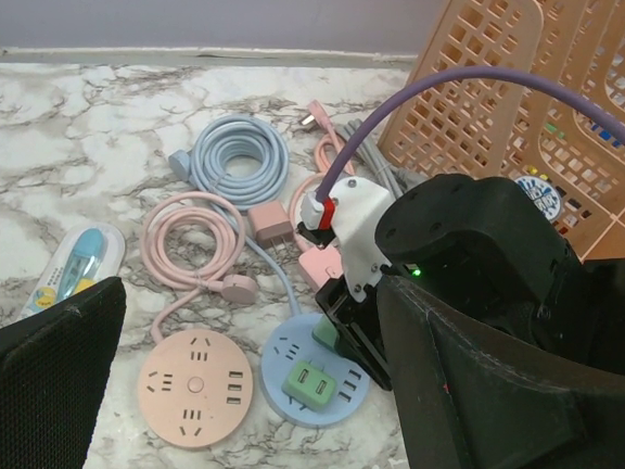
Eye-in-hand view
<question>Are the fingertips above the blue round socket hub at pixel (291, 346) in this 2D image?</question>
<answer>Yep</answer>
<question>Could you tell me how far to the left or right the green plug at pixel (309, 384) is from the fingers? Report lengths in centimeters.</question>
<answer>Right 3.9 cm</answer>
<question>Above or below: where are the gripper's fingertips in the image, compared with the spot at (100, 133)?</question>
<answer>Below</answer>
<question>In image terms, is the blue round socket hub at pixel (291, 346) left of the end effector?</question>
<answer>Nope</answer>
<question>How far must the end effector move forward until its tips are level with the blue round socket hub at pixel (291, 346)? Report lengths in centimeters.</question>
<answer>12.7 cm</answer>
